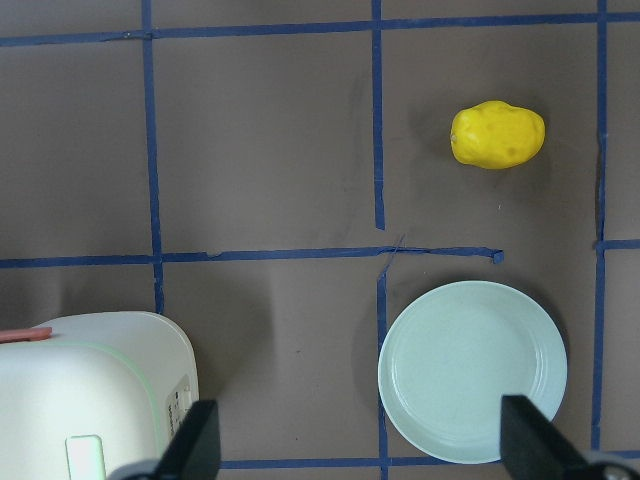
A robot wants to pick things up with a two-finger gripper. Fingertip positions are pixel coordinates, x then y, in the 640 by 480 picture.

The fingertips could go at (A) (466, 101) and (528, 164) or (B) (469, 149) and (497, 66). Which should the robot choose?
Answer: A

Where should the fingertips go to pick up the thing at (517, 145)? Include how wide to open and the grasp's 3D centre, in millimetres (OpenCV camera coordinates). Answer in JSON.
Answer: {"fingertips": [[482, 178], [504, 95]], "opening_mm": 85, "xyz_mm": [168, -100, 464]}

